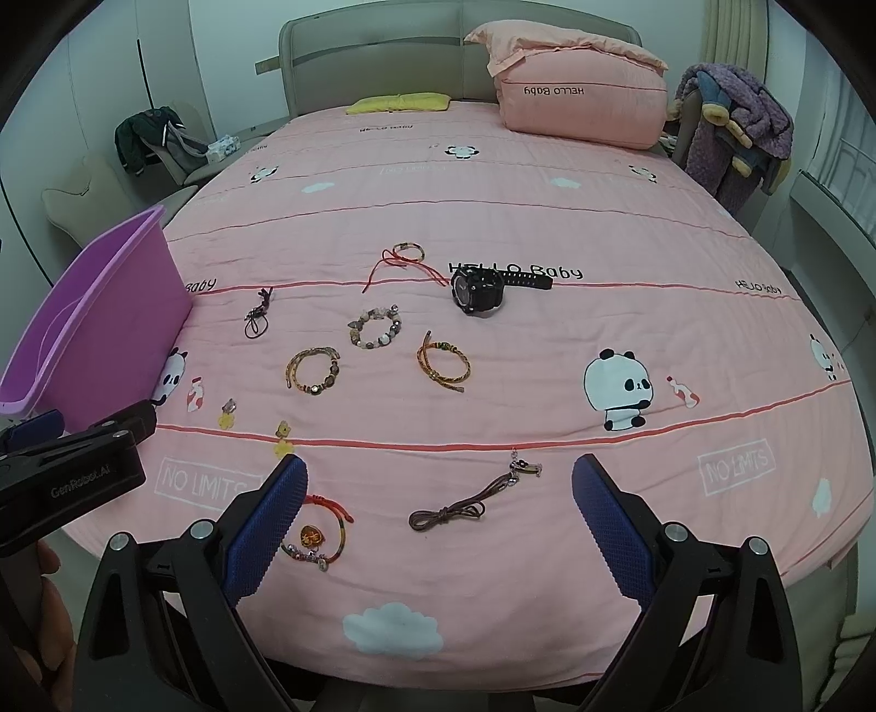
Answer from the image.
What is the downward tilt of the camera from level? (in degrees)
52°
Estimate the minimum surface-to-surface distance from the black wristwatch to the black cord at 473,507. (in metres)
0.20m
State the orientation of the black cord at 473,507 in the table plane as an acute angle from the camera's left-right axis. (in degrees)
22°
